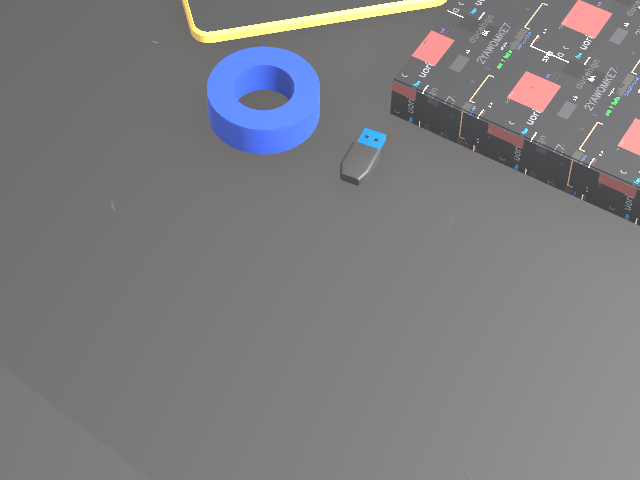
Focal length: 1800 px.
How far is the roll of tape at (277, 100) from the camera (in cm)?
91.6
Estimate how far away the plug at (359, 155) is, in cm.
92.9
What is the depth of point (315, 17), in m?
0.97
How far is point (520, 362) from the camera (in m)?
0.85
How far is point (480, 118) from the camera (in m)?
0.91
